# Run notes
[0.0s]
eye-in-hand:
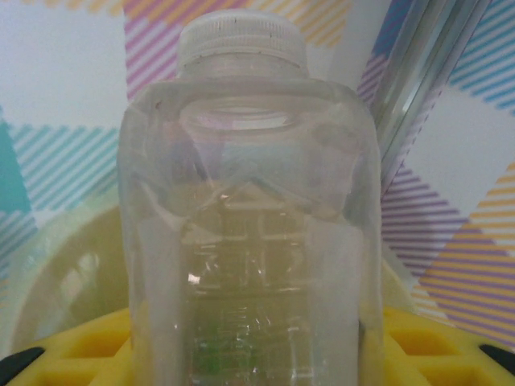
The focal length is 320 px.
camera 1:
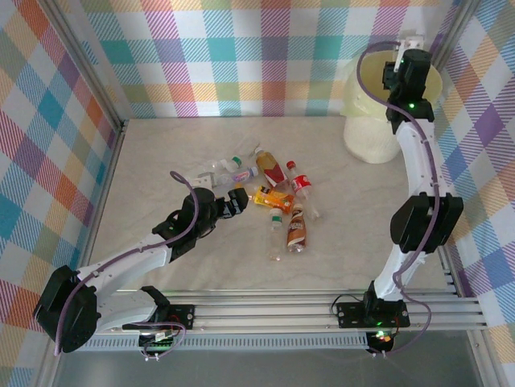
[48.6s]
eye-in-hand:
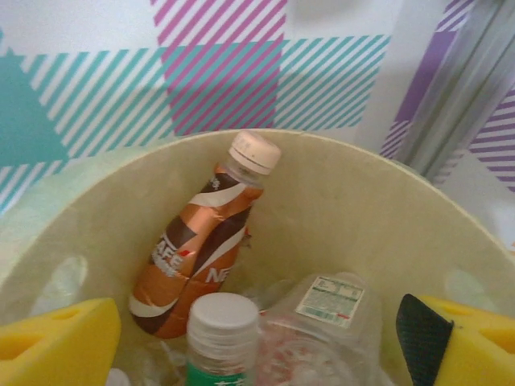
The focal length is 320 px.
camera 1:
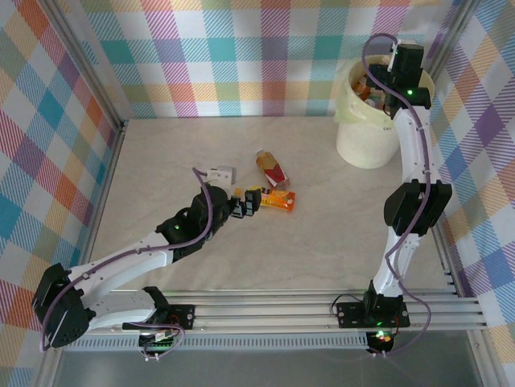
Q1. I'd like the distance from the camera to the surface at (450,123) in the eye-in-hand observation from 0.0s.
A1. 289 mm

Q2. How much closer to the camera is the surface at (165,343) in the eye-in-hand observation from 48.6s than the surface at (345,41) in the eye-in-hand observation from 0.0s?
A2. 49 mm

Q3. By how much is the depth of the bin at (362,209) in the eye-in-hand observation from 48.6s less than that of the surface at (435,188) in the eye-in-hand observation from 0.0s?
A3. 61 mm

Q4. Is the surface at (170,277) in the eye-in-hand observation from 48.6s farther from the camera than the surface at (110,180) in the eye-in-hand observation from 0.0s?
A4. No

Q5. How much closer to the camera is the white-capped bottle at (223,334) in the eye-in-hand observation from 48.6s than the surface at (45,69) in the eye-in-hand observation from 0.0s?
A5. 56 mm

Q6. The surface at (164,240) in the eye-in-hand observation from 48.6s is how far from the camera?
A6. 220 mm

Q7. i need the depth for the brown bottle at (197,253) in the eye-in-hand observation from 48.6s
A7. 211 mm

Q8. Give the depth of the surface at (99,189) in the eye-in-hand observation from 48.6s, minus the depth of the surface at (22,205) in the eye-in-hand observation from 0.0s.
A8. -103 mm

